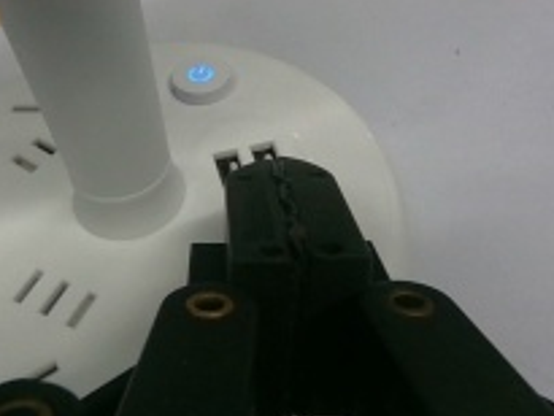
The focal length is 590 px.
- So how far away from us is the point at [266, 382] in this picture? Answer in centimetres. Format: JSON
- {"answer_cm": 7.9}
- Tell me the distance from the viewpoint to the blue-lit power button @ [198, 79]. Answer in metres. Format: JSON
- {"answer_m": 0.146}
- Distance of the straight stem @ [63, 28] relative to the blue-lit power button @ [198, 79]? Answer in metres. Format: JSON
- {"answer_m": 0.064}
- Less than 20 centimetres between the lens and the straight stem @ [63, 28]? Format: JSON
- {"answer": true}
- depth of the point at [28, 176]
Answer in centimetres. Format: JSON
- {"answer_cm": 13.0}
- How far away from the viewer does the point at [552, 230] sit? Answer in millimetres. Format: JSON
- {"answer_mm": 157}
